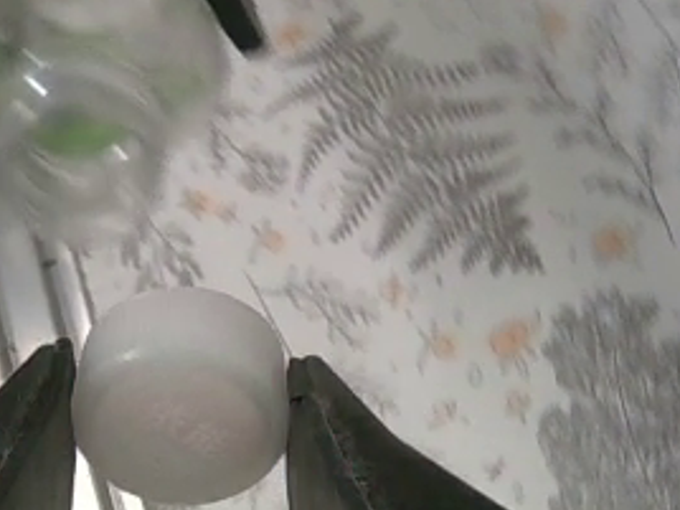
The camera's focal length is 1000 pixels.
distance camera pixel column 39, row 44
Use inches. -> The estimated depth of pixel column 39, row 44 from the camera is 7.2 inches.
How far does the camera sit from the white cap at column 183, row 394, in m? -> The range from the camera to the white cap at column 183, row 394 is 0.136 meters.
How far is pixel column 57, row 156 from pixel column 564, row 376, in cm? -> A straight line from pixel column 57, row 156 to pixel column 564, row 376 would be 28.8 centimeters long.
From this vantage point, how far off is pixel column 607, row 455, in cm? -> The range from the camera to pixel column 607, row 455 is 39.8 centimeters.
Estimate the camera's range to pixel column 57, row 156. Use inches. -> The camera sees pixel column 57, row 156 at a depth of 6.5 inches.
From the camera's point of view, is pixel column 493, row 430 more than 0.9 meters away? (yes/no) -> No.
